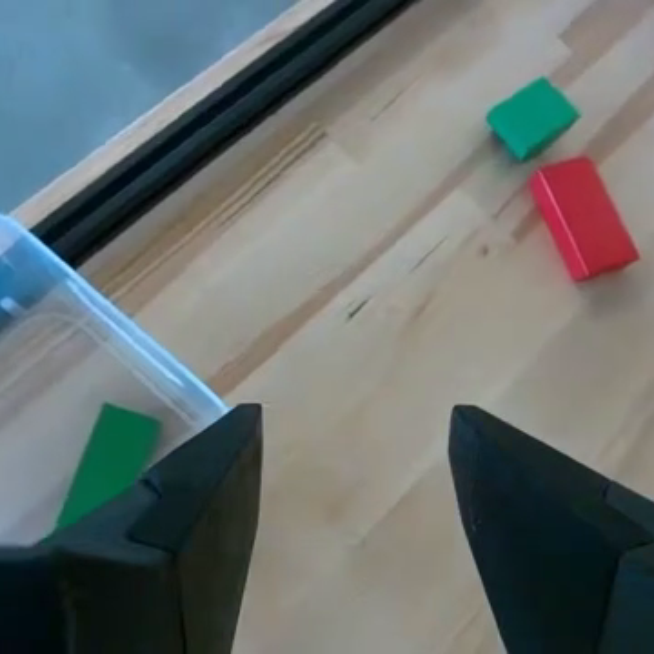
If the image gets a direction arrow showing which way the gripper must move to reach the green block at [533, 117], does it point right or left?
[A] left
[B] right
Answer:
[B]
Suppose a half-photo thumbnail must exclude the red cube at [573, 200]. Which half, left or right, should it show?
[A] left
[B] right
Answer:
[A]
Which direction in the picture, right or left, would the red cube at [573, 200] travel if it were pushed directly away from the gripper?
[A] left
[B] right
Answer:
[B]
